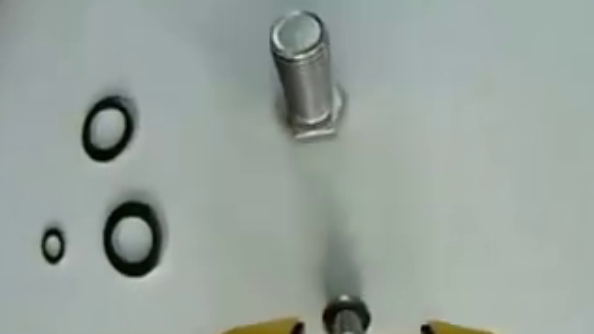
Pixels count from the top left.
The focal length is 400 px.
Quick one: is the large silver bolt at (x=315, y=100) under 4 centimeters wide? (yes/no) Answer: Yes
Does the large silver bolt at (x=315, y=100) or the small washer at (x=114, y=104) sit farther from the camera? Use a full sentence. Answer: As for the large silver bolt at (x=315, y=100) and the small washer at (x=114, y=104), the farther away is the small washer.
